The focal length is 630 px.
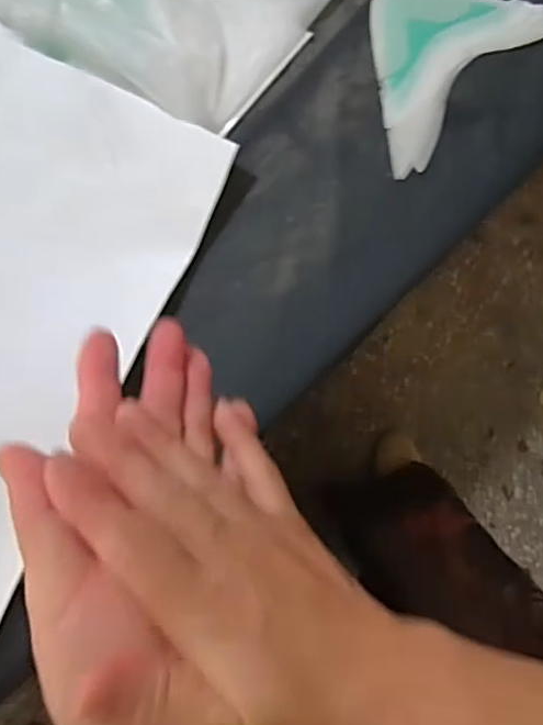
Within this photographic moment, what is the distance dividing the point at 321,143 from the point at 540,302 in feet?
2.98

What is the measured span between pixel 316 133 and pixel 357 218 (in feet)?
0.25

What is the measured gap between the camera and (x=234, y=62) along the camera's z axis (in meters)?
0.47

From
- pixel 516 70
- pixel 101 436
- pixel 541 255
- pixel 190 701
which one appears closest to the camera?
pixel 190 701

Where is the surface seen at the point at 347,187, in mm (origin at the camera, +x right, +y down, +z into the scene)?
(59, -138, 475)

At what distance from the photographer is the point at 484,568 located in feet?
2.26

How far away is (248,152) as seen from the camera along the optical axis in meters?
0.48

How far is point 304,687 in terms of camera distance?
261 millimetres

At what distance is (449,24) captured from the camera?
0.46 m

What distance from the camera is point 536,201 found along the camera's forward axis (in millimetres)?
1192

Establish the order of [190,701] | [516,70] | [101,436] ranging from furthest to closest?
[516,70] → [101,436] → [190,701]

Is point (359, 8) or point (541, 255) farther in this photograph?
point (541, 255)

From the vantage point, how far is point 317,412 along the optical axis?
1269 millimetres

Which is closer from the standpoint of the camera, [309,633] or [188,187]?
[309,633]

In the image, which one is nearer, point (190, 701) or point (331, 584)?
point (190, 701)

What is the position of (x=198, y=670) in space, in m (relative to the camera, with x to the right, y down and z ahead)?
(-0.024, 0.108, 0.255)

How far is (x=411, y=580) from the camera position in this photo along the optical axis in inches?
28.16

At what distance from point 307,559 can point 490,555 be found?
1.620 ft

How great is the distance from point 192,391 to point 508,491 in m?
1.07

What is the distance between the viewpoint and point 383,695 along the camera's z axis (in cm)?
26.6

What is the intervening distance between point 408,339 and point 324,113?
80.6 centimetres

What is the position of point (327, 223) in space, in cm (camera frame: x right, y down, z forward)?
(4.4, -10.9, 47.9)

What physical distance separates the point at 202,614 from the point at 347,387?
100.5 centimetres
